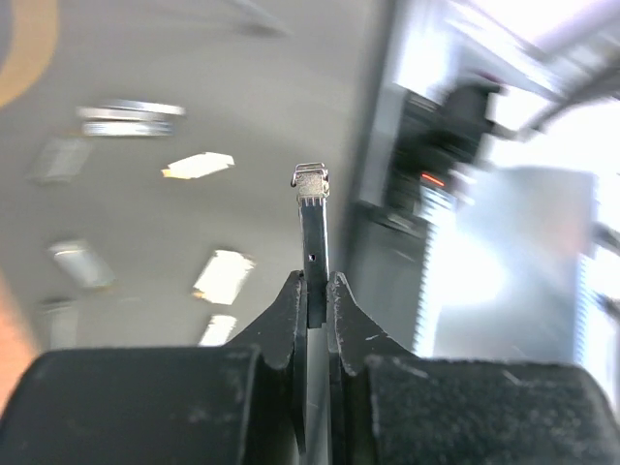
Taking depth into account, the surface at (227, 146) and the thin metal-tipped plug at (312, 218) are 31.9 cm apart.
The distance from the camera to the surface at (363, 103) is 50.7 cm.
Seen from the camera, the surface at (359, 139) lies at a depth of 49.7 cm.
In this photo, of the surface at (105, 234) and the thin metal-tipped plug at (312, 218), the more distant one is the surface at (105, 234).
When the surface at (439, 232) and the surface at (65, 241) are compared by camera distance, the farther is the surface at (439, 232).
Along the camera's viewing axis, the surface at (227, 146) is 41.2 cm out.
The surface at (156, 278) has a depth from the camera of 36.5 cm.
